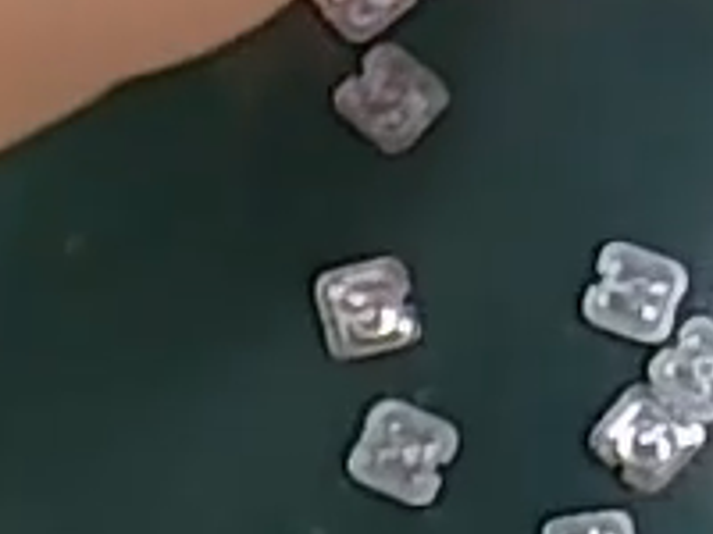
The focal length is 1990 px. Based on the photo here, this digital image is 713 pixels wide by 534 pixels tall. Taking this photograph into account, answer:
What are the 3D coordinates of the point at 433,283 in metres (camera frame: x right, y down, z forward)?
(0.009, 0.002, 0.224)

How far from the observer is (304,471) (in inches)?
8.84

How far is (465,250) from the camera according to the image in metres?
0.22

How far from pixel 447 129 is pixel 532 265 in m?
0.02

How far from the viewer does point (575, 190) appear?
224 mm

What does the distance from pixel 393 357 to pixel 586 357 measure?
22 millimetres

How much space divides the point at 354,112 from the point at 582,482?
0.05 meters

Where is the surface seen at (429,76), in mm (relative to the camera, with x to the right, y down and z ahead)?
(8, -21, 225)

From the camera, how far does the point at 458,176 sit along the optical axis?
0.23 meters

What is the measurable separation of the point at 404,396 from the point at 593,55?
4.4 centimetres

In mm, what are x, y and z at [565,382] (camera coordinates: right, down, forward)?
(23, 13, 223)

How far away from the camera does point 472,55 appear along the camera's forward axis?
22.5cm

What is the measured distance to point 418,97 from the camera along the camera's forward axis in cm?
22.4

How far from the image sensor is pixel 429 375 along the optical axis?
224mm

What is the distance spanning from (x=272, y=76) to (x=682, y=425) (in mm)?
60

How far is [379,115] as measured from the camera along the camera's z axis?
0.22 metres

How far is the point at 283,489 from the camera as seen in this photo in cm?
22.5
